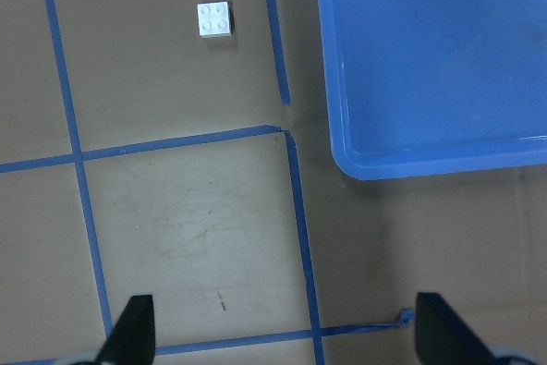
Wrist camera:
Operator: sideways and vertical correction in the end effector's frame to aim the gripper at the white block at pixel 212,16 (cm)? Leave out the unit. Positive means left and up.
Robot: 5.6, 16.2
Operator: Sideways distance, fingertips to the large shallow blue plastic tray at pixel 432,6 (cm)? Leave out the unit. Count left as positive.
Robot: -17.6
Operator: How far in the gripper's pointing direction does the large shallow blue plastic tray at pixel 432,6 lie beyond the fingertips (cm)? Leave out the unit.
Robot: 30.8
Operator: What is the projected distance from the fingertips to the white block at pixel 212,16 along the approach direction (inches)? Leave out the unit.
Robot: 12.3
